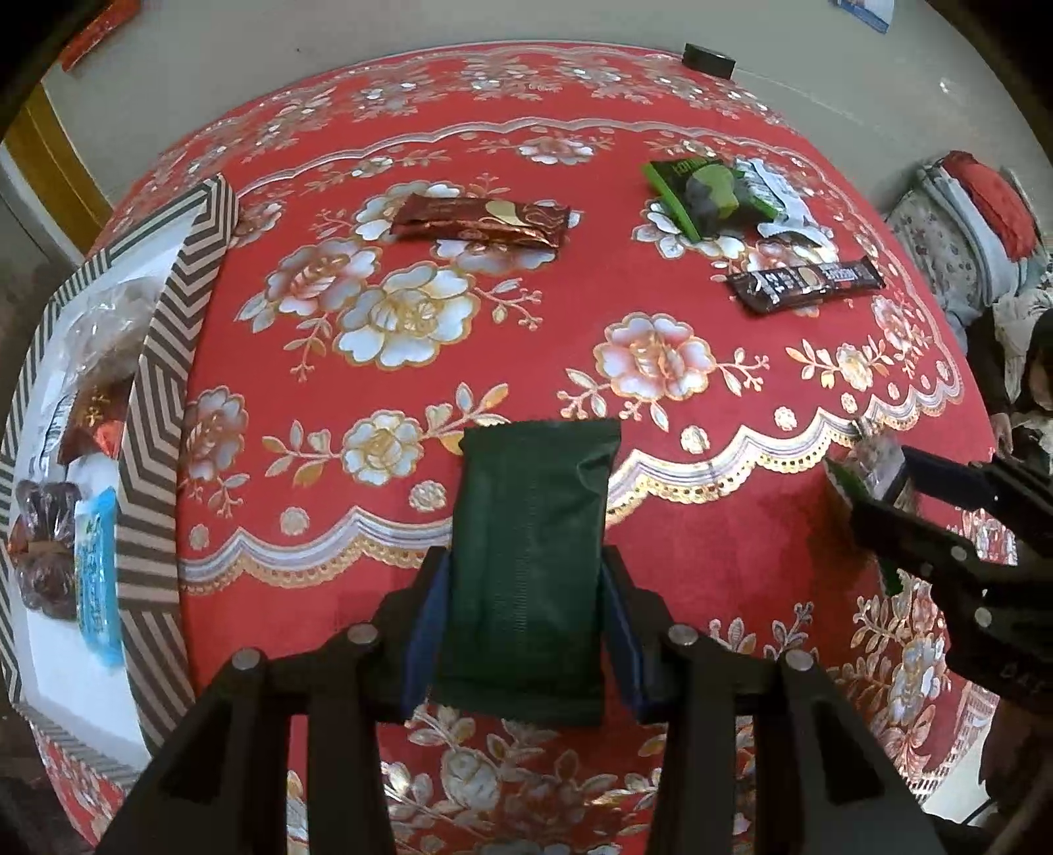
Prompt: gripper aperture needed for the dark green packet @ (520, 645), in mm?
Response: 41 mm

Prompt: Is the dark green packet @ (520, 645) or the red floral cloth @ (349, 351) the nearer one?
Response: The dark green packet

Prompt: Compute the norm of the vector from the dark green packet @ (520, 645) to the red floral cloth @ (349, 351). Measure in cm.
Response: 12.8 cm

